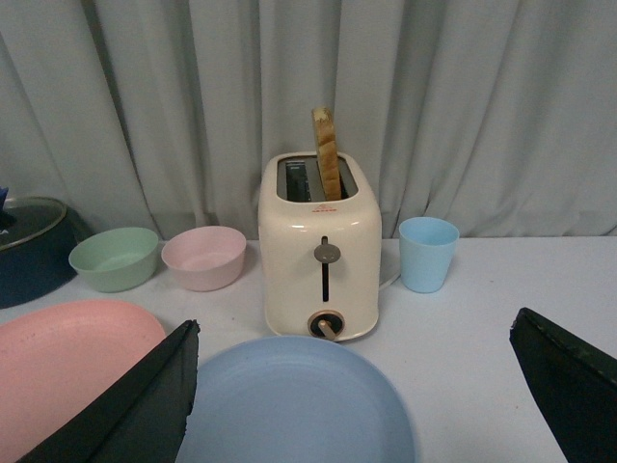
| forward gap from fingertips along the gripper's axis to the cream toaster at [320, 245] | 0.227 metres. |
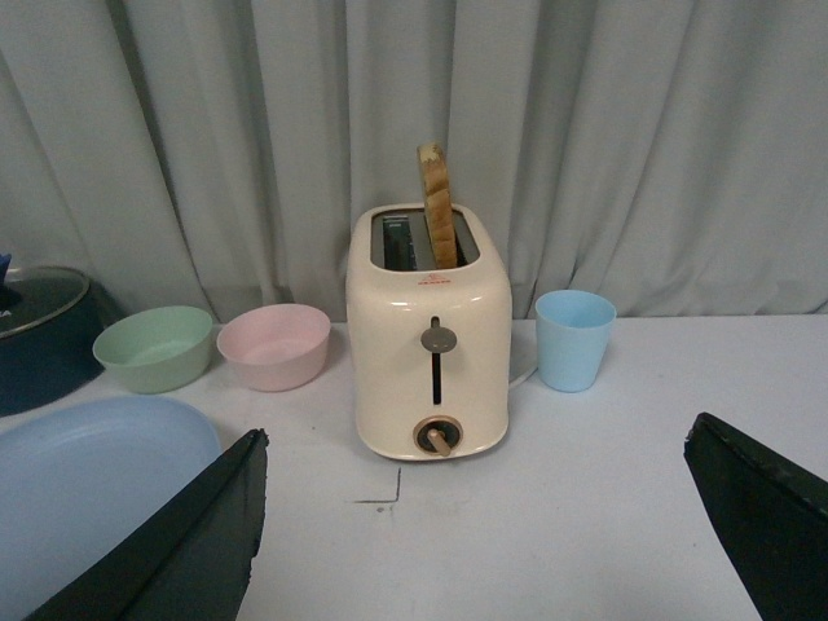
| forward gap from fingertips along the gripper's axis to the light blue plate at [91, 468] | 0.233 metres. |
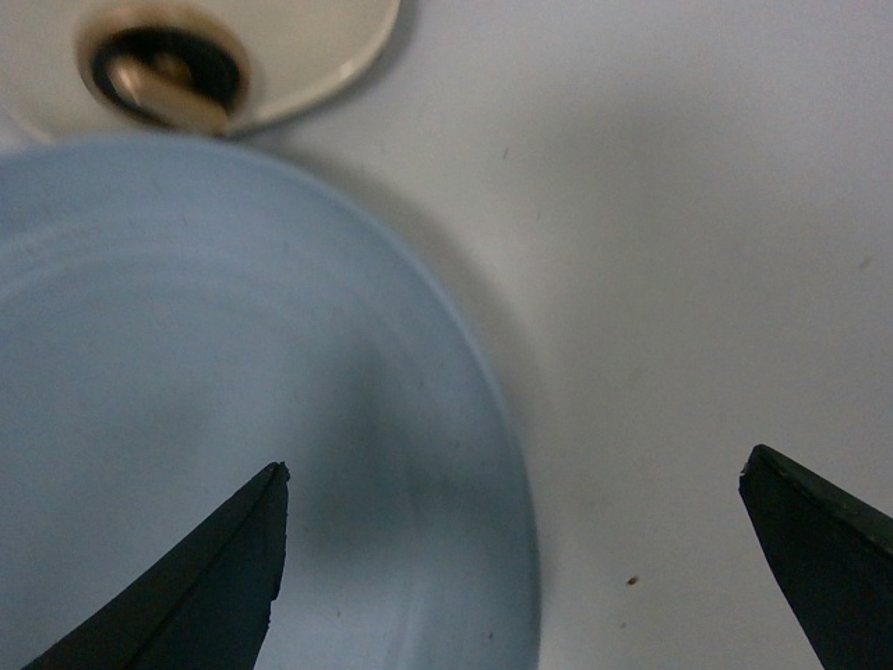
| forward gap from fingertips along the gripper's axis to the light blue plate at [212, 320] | 0.065 metres. |
